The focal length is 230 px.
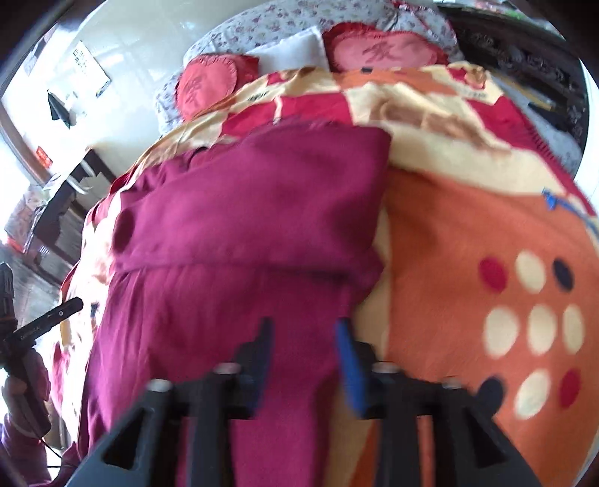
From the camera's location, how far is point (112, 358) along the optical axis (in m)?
0.20

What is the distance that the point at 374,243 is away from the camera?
0.18 metres

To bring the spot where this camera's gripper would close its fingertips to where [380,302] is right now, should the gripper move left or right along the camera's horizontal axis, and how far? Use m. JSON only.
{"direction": "right", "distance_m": 0.056}

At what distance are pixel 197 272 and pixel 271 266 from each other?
0.08 meters

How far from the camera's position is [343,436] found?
118mm

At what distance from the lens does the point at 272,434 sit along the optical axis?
0.377 feet

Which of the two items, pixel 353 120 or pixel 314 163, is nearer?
pixel 314 163

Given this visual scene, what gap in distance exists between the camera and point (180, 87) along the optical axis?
1.981 feet

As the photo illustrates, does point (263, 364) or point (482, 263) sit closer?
point (263, 364)

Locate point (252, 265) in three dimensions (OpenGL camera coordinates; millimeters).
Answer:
(-39, 1, -184)

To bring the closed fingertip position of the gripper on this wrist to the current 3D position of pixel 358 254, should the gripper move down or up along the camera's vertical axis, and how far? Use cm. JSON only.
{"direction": "up", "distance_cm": 4.4}

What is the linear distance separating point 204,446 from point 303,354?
0.11m

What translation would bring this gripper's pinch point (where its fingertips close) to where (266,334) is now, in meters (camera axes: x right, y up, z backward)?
(-0.017, 0.005, 0.026)

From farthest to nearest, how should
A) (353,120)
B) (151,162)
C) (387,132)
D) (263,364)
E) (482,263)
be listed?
(151,162)
(353,120)
(387,132)
(482,263)
(263,364)

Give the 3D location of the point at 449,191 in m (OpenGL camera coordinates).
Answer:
(0.139, 0.070, -0.176)

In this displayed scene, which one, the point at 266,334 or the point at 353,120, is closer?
the point at 266,334

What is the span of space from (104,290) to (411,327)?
43.8 cm

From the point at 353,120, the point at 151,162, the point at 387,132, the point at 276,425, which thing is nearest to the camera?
the point at 276,425

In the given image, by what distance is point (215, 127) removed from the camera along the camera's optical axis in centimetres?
40.3

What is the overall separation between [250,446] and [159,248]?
0.748 feet

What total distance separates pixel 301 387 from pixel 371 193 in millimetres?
145

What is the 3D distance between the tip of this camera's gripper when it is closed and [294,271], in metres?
0.05

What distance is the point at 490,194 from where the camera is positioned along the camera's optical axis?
6.30 inches

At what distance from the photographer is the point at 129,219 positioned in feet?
0.88

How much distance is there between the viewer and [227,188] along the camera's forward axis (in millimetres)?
207

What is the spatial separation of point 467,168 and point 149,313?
1.217 feet

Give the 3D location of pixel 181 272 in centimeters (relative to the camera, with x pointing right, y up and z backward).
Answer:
(-12.3, -0.7, -21.6)
